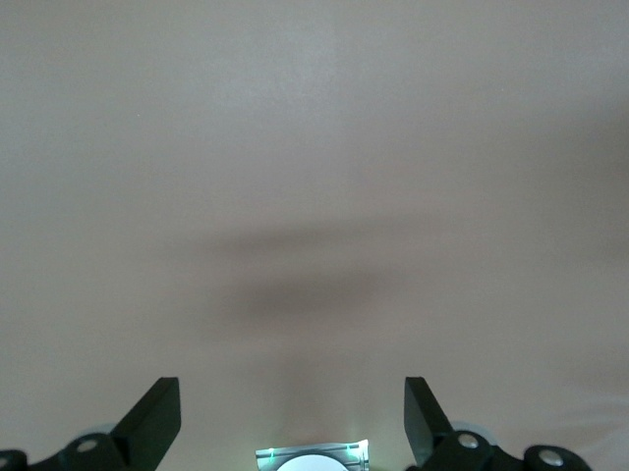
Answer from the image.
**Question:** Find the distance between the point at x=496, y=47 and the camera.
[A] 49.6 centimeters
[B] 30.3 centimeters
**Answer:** A

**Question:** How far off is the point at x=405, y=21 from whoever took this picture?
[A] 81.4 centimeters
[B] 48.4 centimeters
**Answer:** B

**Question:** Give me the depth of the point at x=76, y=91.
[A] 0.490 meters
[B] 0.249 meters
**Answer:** A

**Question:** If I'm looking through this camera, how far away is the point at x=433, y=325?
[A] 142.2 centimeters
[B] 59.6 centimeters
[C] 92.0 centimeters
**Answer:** B

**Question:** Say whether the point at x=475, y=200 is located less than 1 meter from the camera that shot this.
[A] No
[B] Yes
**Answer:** B

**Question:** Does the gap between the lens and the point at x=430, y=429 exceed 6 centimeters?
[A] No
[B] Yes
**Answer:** B

